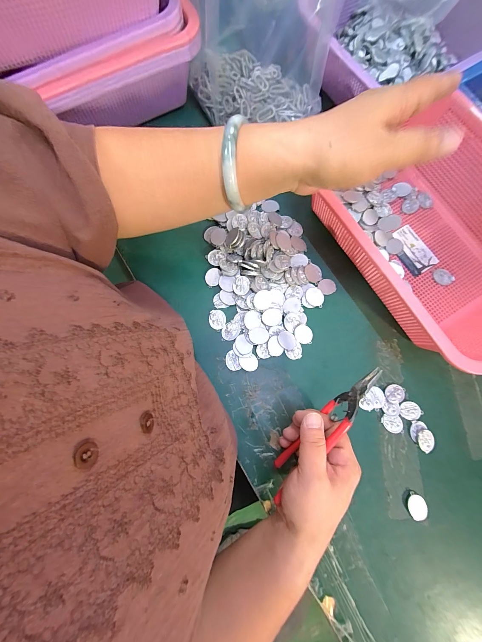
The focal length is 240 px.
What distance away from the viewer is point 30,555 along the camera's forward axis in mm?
107

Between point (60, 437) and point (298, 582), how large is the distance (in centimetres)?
21.6

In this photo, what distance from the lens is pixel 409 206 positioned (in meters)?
0.349

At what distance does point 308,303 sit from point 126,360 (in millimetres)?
231

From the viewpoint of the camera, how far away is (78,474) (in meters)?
0.130

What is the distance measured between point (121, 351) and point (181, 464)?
87 millimetres

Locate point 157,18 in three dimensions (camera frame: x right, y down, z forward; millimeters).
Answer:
(-93, -340, 274)

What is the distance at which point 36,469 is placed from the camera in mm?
119

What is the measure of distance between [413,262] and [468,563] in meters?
0.353

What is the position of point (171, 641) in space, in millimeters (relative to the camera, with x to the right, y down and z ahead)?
(-37, 169, 128)

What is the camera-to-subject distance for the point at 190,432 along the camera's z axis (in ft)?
0.607

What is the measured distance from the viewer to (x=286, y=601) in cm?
20.0

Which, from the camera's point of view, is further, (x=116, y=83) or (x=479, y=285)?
(x=479, y=285)

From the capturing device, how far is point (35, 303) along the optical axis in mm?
140

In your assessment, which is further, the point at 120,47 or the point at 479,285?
the point at 479,285

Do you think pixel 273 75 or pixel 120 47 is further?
pixel 273 75

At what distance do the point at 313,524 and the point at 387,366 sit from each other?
20.1 cm

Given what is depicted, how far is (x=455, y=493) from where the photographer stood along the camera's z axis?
0.280 meters

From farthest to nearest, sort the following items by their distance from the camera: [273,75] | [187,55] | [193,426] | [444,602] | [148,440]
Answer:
[273,75] → [187,55] → [444,602] → [193,426] → [148,440]

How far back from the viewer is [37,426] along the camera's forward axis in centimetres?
12.2

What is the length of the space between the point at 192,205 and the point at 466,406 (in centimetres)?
39.2

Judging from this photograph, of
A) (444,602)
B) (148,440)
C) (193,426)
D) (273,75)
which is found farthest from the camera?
(273,75)

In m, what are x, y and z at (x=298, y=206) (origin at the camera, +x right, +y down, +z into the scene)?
(0.087, -0.175, 0.373)
